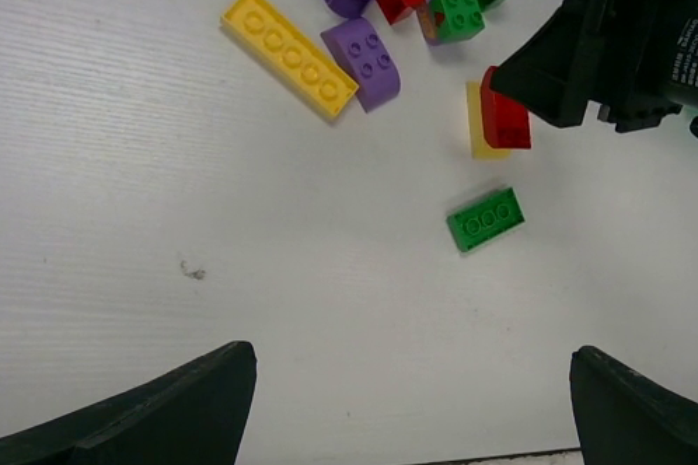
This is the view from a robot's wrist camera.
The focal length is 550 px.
Relative to my gripper, is the yellow lego seen at (258, 25) on the left or the right? Format: JSON
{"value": "left"}
Advance the TCP 20 centimeters along its approach direction: would it remain short of the red lego seen at (508, 123)? Format: JSON
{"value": true}
Say whether the arm needs to shift left or right to align with the red lego seen at (508, 123). Format: JSON
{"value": "right"}
Do you know how far the fingertips are from the green brick seen at (485, 220)? Measure in cm. Format: JSON
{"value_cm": 30.5}
how much further does the gripper need to advance to be level with the yellow lego seen at (258, 25)
Measure in cm. Format: JSON
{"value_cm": 28.4}
